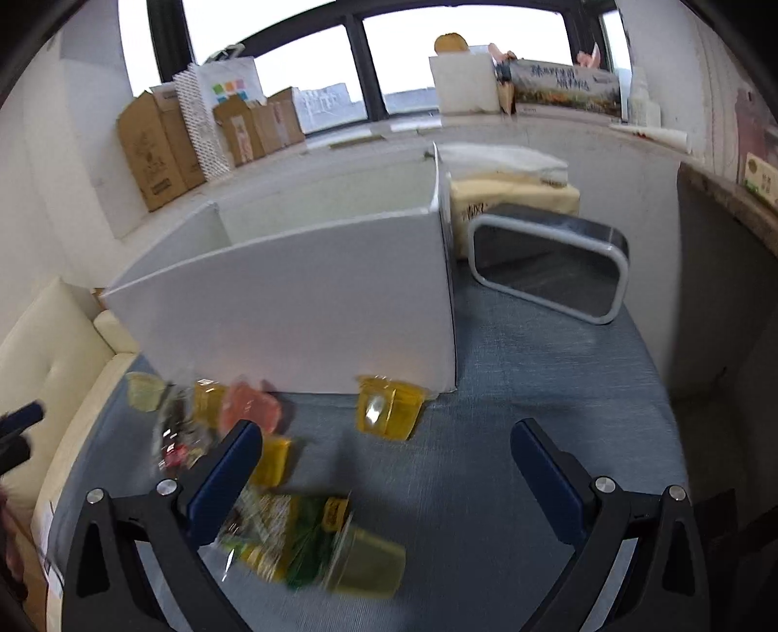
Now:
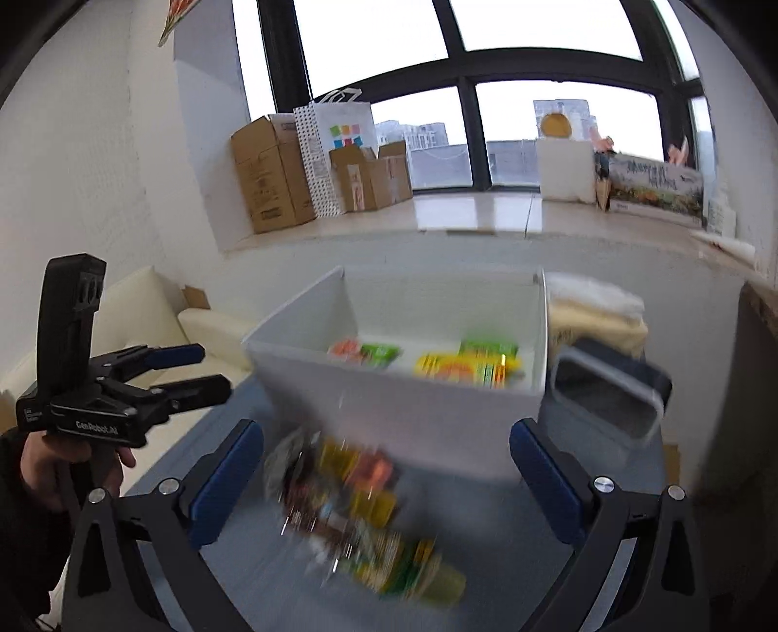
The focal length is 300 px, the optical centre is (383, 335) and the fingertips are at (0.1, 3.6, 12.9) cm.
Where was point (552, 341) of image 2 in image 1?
[459, 216]
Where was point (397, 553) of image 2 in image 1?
[289, 525]
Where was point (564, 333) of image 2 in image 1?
[474, 207]
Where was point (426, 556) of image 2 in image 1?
[339, 522]
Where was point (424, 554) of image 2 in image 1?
[336, 519]
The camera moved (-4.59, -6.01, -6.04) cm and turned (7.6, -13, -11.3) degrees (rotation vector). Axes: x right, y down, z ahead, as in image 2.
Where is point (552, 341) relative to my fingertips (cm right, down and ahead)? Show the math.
In image 1: (459, 216)
Lens distortion: too large to triangulate
Depth ≈ 30.6 cm
Right of the camera ≈ 19.4 cm
Down from the camera ≈ 0.6 cm
Offset = (right, down, depth) − fingertips = (19.4, 0.6, 30.6) − (0.1, 3.6, 12.9) = (19.3, -3.0, 17.7) cm
If I closed now, would that point be between the fingertips? no
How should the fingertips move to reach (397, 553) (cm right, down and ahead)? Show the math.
In image 1: (289, 525)
Lens distortion: too large to triangulate
Depth ≈ 17.0 cm
Right of the camera ≈ 1.0 cm
Down from the camera ≈ 15.2 cm
Offset = (right, down, depth) − fingertips = (1.0, 15.2, 17.0) − (0.1, 3.6, 12.9) = (0.9, 11.6, 4.1) cm
If I closed now, would that point be between the fingertips? no
